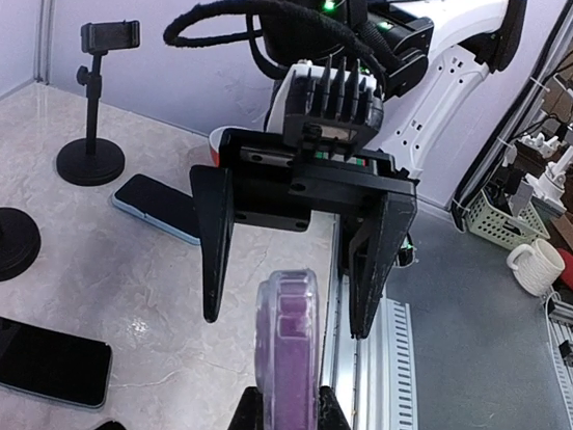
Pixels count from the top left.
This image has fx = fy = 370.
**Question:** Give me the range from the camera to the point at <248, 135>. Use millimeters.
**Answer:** 199

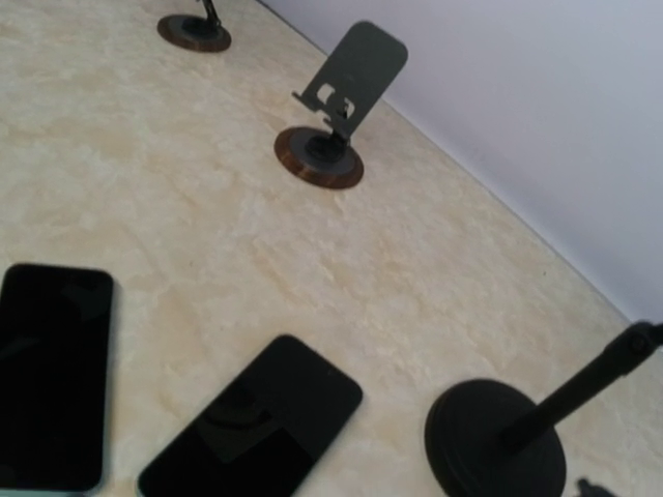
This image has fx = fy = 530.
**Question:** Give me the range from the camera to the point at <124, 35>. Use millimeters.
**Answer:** 566

